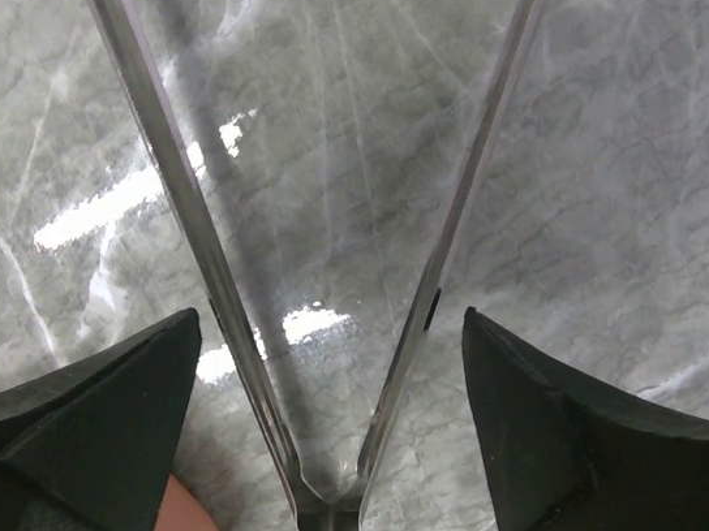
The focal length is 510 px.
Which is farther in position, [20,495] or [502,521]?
[502,521]

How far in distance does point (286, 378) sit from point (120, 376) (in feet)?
0.28

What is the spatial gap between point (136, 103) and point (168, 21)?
0.03 m

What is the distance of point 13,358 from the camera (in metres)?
0.18

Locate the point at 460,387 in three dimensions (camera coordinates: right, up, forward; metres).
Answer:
(0.036, -0.042, 0.176)

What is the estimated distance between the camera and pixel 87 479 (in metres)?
0.09

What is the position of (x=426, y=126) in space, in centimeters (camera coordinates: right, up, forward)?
(2.1, 4.0, 14.6)

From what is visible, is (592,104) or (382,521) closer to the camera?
(592,104)

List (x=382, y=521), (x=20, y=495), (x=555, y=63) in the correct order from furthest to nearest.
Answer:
(x=382, y=521), (x=555, y=63), (x=20, y=495)

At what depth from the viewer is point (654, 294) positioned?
16.2 cm

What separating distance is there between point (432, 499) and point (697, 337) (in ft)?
0.35

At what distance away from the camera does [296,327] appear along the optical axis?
0.17 meters

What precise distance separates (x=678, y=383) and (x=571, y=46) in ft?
0.38

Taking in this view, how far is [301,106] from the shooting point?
0.14 metres

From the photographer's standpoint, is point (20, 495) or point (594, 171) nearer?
point (20, 495)

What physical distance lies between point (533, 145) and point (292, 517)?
0.16 meters

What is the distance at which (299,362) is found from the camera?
175mm

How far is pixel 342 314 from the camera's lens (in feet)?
0.55

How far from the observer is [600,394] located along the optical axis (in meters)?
0.09

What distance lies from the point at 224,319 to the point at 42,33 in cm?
9.9

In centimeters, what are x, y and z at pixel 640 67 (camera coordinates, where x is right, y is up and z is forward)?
(7.8, 5.4, 13.9)

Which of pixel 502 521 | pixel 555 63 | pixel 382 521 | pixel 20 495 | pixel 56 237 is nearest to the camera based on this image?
pixel 20 495

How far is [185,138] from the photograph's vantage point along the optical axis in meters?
0.15
